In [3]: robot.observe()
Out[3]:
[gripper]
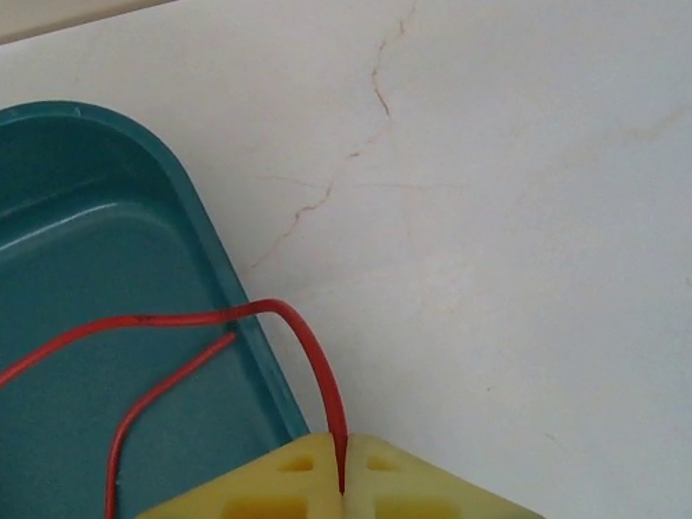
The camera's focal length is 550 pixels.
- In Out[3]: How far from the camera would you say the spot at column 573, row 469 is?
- 224 mm
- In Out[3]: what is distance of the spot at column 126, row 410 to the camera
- 216 mm
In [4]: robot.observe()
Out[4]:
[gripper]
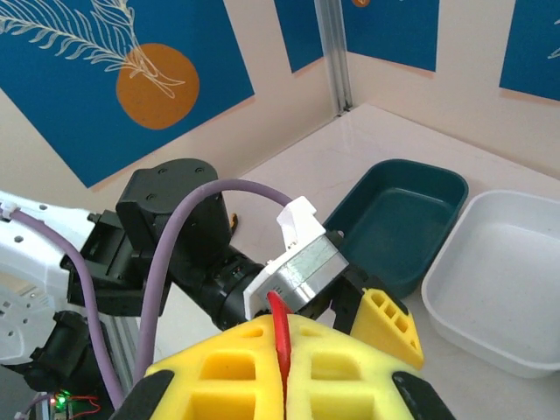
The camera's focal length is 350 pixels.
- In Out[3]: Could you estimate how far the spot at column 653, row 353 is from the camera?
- 235 mm
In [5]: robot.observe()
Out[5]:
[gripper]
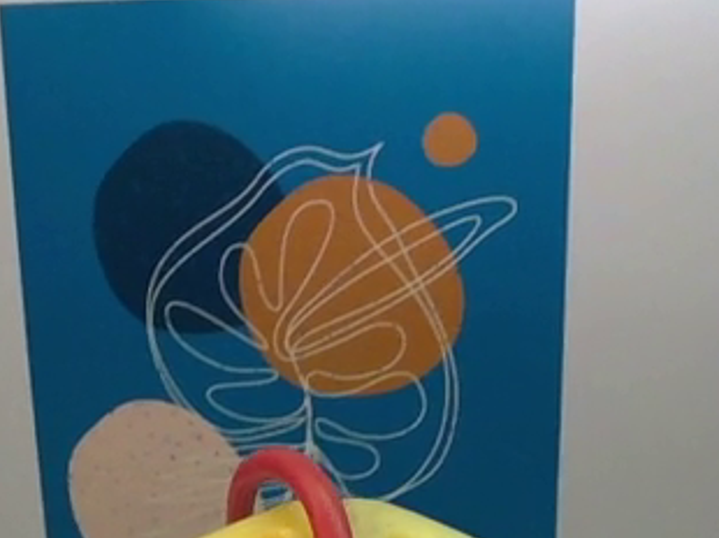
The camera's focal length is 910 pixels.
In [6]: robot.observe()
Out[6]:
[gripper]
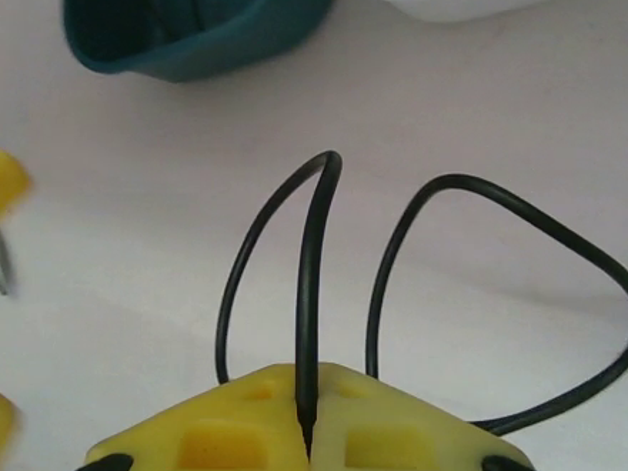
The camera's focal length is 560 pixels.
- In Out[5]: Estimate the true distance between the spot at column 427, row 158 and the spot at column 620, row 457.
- 236 mm
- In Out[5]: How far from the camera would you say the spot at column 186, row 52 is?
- 627 mm
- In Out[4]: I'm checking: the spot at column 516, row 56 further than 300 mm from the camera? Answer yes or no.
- yes
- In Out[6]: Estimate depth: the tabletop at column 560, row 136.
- 244 mm
